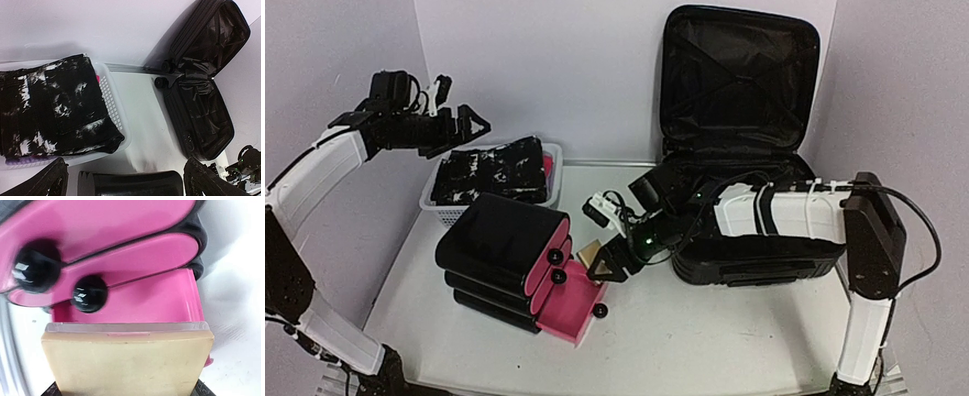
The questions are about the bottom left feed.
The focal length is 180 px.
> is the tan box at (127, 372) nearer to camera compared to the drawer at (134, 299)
yes
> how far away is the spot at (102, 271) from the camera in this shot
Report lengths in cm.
Its depth is about 13.6cm.
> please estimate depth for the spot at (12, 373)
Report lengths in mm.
259mm or so.
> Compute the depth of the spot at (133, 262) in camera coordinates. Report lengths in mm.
That's 132mm.
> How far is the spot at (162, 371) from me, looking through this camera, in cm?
About 7.2cm from the camera.
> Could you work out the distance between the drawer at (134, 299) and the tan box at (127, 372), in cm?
I'd say 14.7cm.
